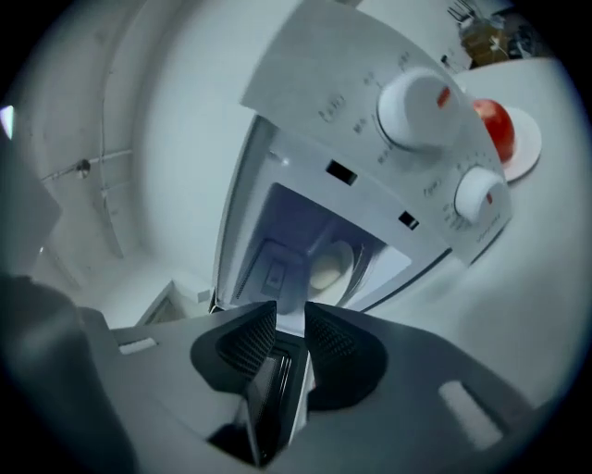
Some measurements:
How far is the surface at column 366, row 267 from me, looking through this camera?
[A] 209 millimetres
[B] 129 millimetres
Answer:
A
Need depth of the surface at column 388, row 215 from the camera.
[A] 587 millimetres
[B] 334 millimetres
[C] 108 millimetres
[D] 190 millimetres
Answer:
C
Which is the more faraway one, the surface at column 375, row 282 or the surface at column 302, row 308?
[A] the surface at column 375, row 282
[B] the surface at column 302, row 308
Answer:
B
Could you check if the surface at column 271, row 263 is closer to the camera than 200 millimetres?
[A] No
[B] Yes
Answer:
A
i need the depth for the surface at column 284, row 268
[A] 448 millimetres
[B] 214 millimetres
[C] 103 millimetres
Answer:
A
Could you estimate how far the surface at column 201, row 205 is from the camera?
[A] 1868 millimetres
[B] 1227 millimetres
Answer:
B
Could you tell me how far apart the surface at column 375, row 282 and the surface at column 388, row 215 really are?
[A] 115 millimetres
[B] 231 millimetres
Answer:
A
